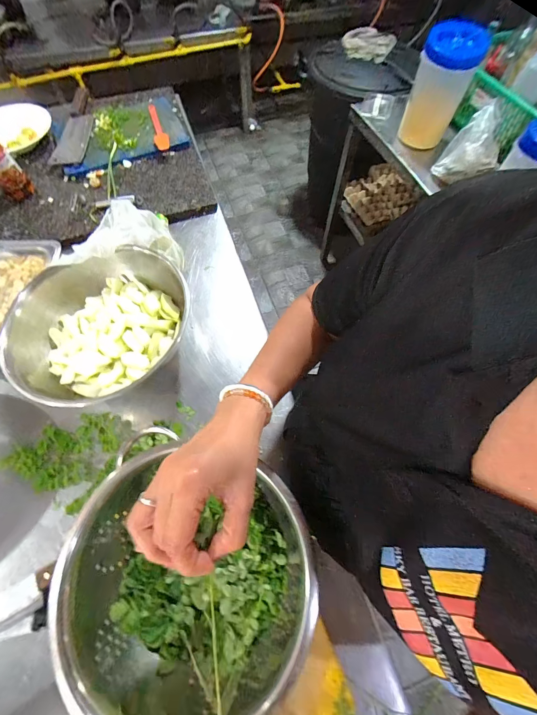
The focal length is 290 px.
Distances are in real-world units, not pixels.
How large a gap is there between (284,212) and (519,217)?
88.52 inches

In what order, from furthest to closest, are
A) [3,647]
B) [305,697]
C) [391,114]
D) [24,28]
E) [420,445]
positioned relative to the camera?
[24,28] > [391,114] > [3,647] > [305,697] > [420,445]

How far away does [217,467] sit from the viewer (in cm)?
23.4

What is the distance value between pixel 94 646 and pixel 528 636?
0.40m

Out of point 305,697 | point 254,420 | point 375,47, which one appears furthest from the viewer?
point 375,47

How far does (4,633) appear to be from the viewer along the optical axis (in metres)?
0.41

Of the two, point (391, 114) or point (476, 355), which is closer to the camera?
point (476, 355)

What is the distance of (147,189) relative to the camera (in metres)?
0.80

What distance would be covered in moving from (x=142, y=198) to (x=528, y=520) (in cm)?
91.3

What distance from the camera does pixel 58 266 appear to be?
0.53 metres

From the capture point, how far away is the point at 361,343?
0.809 feet

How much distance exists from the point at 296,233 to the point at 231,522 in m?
2.09

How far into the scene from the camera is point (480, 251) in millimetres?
182

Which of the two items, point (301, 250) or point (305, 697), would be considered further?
point (301, 250)

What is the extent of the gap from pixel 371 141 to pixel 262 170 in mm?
1417

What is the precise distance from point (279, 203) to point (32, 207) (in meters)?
1.79

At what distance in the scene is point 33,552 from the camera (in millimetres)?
455

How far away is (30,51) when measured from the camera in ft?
5.33

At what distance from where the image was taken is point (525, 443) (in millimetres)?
159

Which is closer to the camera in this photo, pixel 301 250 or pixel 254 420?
pixel 254 420

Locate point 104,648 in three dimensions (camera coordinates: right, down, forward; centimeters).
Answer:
(-18.2, 32.4, 32.8)

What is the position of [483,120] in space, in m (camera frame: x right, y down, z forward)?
(0.621, -0.684, 0.852)

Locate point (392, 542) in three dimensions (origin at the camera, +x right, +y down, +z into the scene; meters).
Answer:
(0.098, 0.146, 0.233)
